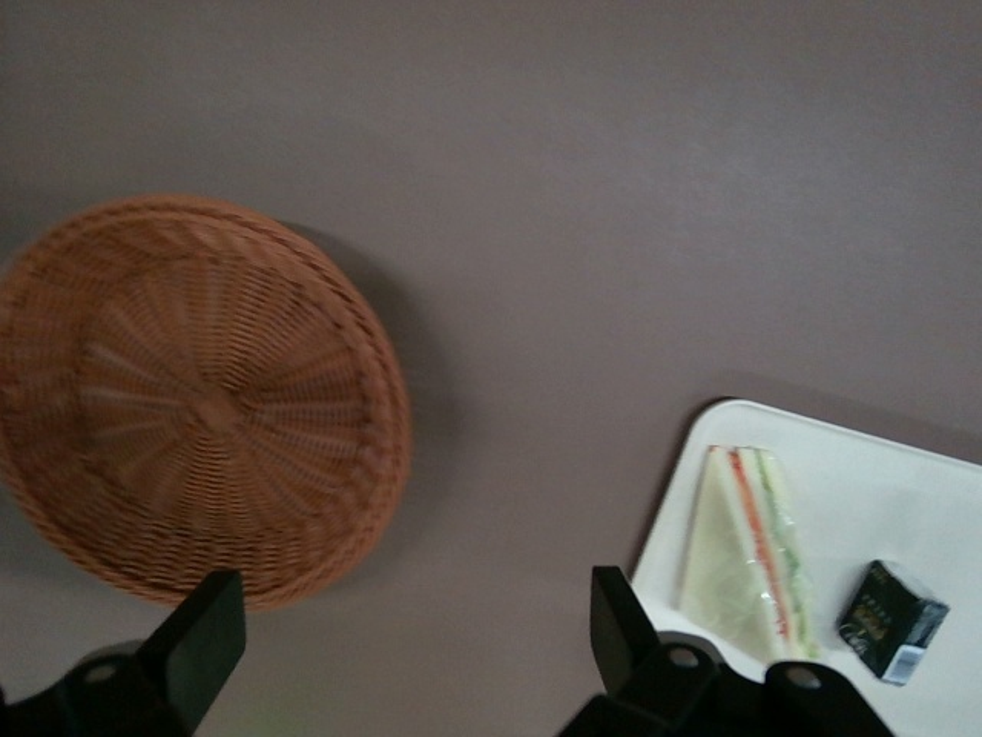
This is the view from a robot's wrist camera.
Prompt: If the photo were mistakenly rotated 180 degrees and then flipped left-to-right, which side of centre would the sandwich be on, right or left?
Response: Right

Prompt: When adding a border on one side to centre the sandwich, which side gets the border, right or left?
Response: Right

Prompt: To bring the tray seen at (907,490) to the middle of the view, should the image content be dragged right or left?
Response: Left

